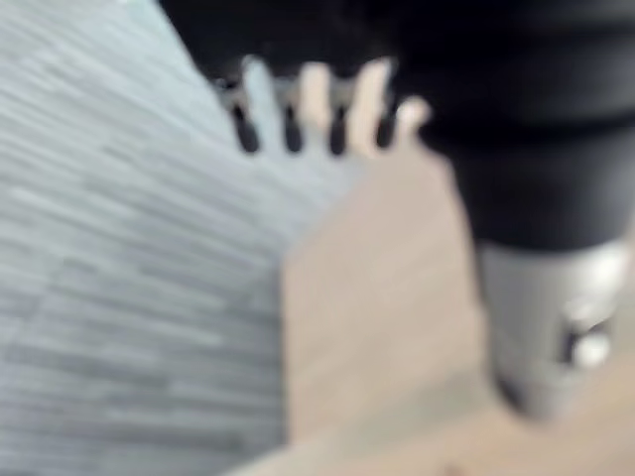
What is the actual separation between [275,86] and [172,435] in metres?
0.697

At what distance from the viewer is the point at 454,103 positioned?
0.082 metres

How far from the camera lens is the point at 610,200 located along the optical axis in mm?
86

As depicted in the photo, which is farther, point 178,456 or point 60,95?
point 60,95

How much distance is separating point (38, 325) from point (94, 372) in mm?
141

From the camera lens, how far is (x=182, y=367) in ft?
2.286

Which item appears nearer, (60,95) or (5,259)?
(5,259)

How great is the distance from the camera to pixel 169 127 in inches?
40.59

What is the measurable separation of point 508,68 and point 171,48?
127.5cm

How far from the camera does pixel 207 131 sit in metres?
1.075

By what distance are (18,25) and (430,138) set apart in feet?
4.503

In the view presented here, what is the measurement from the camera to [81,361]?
596mm

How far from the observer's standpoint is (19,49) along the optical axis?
2.894 feet

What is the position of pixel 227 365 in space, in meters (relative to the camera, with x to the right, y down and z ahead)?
(-0.235, 0.268, 0.758)

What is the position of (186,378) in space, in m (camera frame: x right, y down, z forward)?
(-0.304, 0.270, 0.685)

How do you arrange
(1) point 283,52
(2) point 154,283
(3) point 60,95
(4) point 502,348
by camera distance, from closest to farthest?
(1) point 283,52, (4) point 502,348, (2) point 154,283, (3) point 60,95

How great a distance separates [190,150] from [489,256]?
1.122 m

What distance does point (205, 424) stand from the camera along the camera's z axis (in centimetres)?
64.9

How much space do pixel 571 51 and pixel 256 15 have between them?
0.214 ft

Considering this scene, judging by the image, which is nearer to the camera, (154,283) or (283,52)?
(283,52)

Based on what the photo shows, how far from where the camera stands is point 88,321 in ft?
2.140

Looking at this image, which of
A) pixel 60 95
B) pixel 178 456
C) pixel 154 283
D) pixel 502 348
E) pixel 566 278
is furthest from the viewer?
pixel 60 95

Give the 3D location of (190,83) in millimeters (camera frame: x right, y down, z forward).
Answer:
(-449, -582, 1050)
